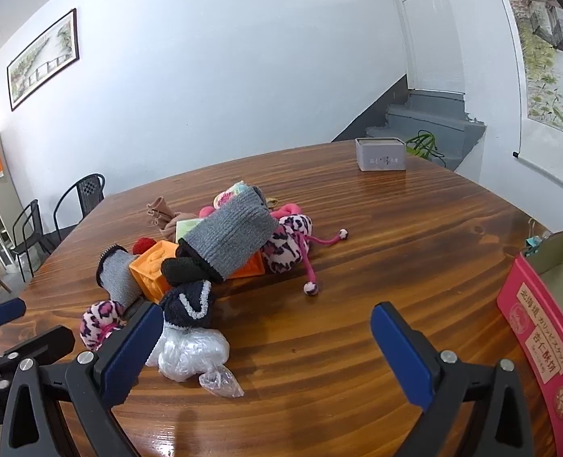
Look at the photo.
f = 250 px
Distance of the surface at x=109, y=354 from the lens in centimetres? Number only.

6.2

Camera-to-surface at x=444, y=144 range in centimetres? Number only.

119.2

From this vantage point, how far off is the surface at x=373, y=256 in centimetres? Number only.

26.5

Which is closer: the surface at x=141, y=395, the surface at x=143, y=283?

surface at x=141, y=395

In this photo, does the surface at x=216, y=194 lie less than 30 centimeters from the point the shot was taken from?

No

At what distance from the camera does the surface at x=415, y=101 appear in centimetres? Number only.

167.0

